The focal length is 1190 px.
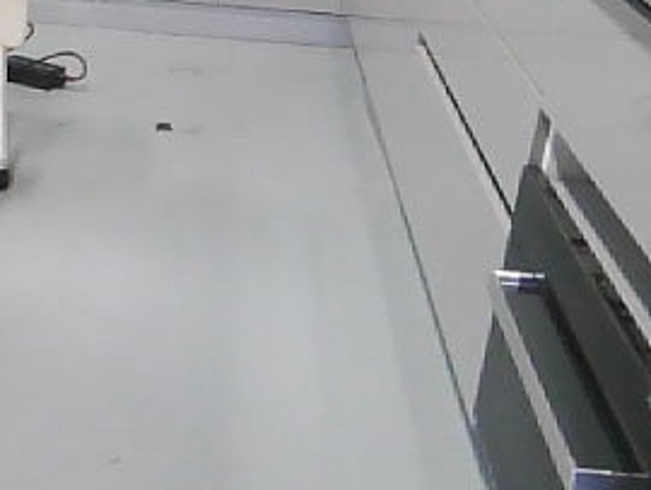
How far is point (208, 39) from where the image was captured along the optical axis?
388.7 cm

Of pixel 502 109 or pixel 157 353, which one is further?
pixel 157 353

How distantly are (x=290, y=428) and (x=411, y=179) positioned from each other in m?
0.832

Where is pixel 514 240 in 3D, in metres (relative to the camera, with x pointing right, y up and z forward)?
(0.243, 0.005, 1.573)

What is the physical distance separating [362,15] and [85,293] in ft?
5.581

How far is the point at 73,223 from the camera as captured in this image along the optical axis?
2444mm

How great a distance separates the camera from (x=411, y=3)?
8.551 ft

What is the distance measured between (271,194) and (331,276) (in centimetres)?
42.5

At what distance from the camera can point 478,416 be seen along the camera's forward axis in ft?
5.667

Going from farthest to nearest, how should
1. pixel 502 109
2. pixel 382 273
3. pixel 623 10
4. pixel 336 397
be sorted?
1. pixel 382 273
2. pixel 336 397
3. pixel 502 109
4. pixel 623 10

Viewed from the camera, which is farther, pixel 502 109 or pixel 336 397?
pixel 336 397

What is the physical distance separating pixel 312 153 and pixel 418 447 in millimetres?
1296

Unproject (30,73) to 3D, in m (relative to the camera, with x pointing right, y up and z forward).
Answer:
(-0.820, 0.476, 3.287)

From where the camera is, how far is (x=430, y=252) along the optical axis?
7.354 ft

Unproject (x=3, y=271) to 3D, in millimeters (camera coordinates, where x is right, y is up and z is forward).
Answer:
(-606, -50, 2207)

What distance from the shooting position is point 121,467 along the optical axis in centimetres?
168.3

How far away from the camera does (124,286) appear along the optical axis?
2209 millimetres

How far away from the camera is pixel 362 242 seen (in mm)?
2511

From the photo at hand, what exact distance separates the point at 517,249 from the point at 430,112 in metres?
0.792

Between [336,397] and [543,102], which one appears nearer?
[543,102]

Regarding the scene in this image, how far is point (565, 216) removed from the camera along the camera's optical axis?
53.62 inches

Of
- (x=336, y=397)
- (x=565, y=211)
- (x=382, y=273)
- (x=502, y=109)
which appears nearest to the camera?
(x=565, y=211)

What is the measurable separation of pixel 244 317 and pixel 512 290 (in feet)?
2.573
